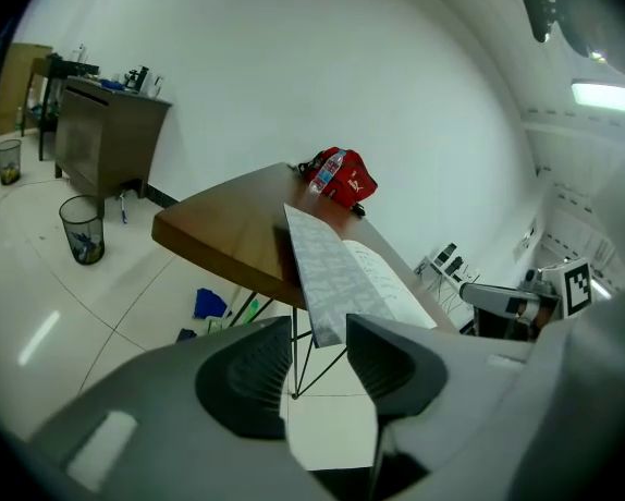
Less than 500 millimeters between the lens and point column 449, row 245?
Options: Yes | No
No
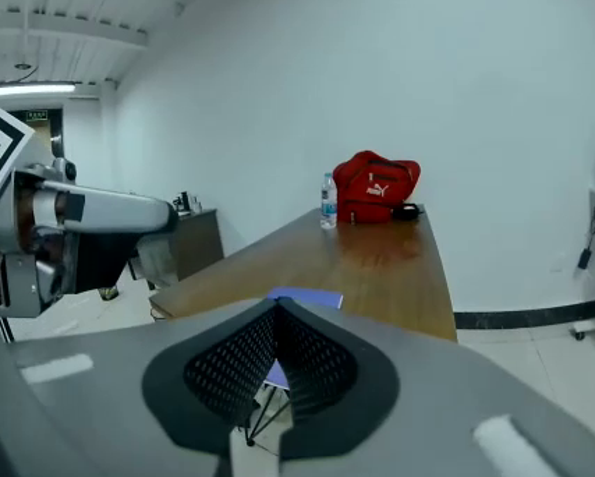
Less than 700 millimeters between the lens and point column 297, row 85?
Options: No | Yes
No
